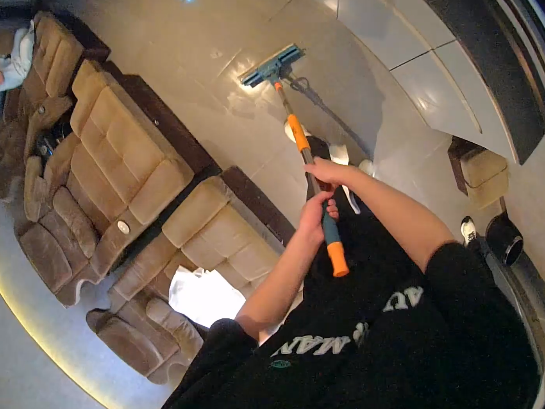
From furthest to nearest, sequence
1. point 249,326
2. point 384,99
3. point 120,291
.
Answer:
1. point 120,291
2. point 384,99
3. point 249,326

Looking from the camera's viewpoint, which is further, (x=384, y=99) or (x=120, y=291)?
(x=120, y=291)

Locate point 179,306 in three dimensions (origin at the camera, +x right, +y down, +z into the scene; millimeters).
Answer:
(-597, 685, 1413)

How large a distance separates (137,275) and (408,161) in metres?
1.911

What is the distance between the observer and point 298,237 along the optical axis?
45.8cm

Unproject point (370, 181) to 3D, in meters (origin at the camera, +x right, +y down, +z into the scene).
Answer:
(0.185, -0.043, 0.425)

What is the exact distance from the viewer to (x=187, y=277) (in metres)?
1.330

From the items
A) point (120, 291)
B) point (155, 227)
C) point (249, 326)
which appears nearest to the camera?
point (249, 326)

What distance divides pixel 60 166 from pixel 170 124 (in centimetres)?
96.2

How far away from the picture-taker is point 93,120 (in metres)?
1.074

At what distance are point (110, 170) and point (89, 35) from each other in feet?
3.656

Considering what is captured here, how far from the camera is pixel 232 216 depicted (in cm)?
117.4

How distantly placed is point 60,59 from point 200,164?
4.718 ft

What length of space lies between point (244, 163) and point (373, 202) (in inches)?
45.19

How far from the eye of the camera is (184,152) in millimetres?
1245

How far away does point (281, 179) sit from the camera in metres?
1.528

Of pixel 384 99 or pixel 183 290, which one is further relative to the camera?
pixel 183 290

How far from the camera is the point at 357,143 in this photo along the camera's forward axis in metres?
1.300

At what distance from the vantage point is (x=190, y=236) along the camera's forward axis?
1.214 metres

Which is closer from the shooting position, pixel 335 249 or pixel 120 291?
pixel 335 249

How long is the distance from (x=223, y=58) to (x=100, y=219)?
1.340 metres

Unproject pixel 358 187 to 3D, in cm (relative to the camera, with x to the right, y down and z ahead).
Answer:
(17.0, -3.3, 45.1)

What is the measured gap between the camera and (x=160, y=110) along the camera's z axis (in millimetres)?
1353
